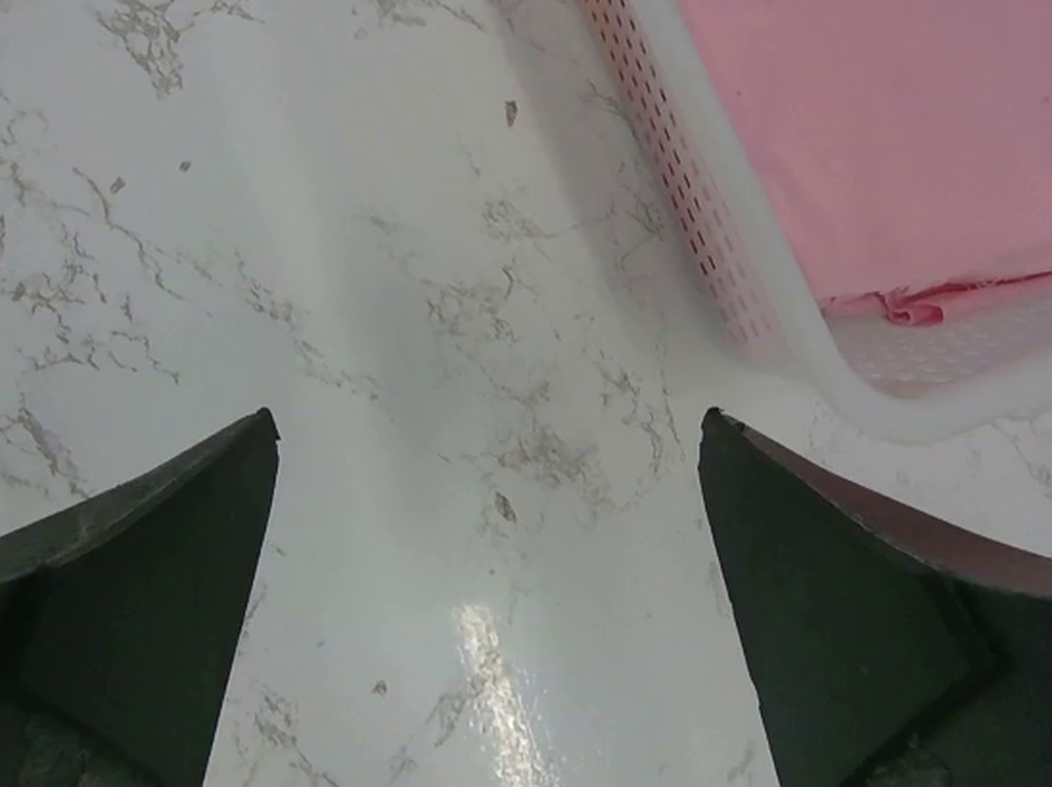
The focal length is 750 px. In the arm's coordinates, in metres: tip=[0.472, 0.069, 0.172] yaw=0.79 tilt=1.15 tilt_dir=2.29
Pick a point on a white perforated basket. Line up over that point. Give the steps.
White perforated basket: pixel (1010, 360)
Going straight down, the gripper lands at: (425, 487)
Gap right in the picture ≈ 0.181 m
Gap up in the picture ≈ 0.033 m
Picture right, in the arm's axes = (cos(yaw), sin(yaw)) = (cos(0.79), sin(0.79)) = (0.704, 0.710)
Picture up, in the arm's axes = (-sin(yaw), cos(yaw)) = (-0.710, 0.704)
Move = gap right × picture right + gap up × picture up = 0.181 × (0.704, 0.710) + 0.033 × (-0.710, 0.704) = (0.104, 0.152) m
Goal = tip + move = (0.472, 0.069) + (0.104, 0.152) = (0.576, 0.221) m
Length of the move = √(0.104² + 0.152²) = 0.184 m
Lined up before moving (within 0.02 m)? 0.184 ≥ 0.02, so no
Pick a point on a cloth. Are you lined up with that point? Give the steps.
Cloth: pixel (901, 25)
Going straight down, the gripper lands at: (425, 487)
Gap right in the picture ≈ 0.180 m
Gap up in the picture ≈ 0.175 m
Picture right, in the arm's axes = (cos(yaw), sin(yaw)) = (cos(0.79), sin(0.79)) = (0.704, 0.710)
Picture up, in the arm's axes = (-sin(yaw), cos(yaw)) = (-0.710, 0.704)
Move = gap right × picture right + gap up × picture up = 0.180 × (0.704, 0.710) + 0.175 × (-0.710, 0.704) = (0.002, 0.251) m
Goal = tip + move = (0.472, 0.069) + (0.002, 0.251) = (0.474, 0.320) m
Length of the move = √(0.002² + 0.251²) = 0.251 m
Lined up (within 0.02 m)? 0.251 ≥ 0.02, so no
